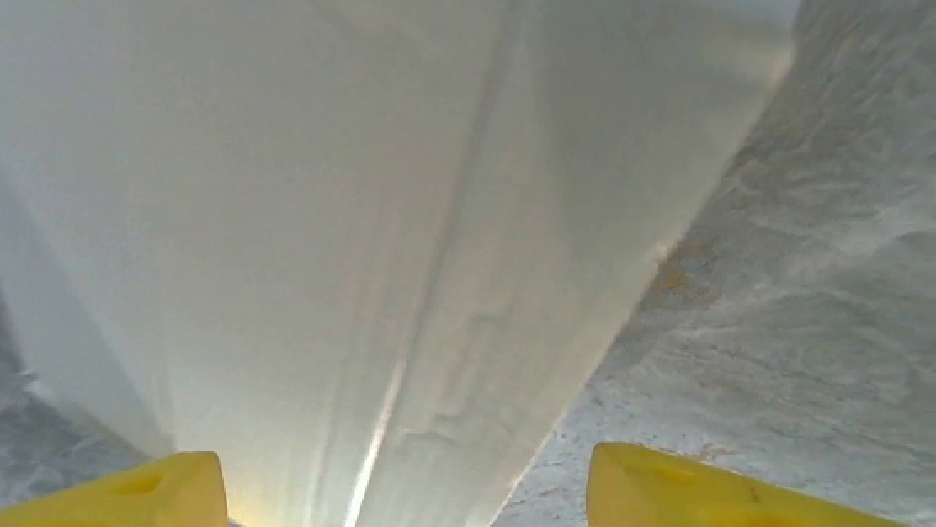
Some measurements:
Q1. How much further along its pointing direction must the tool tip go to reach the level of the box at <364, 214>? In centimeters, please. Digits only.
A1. 6.7

